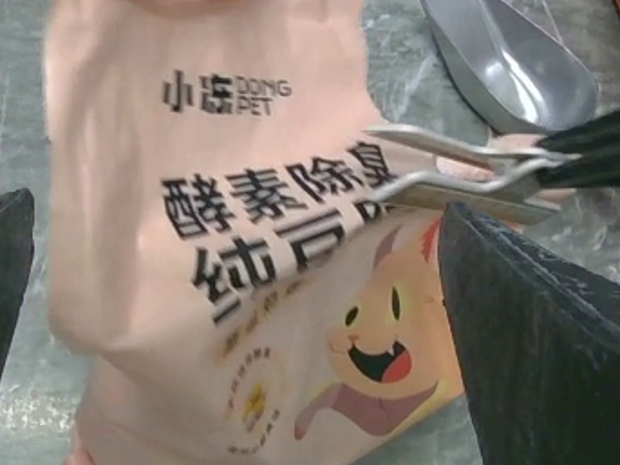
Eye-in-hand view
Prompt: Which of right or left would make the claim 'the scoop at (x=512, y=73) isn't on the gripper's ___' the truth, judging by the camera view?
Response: Left.

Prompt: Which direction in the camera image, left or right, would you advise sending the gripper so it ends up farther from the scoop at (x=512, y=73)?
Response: Left.

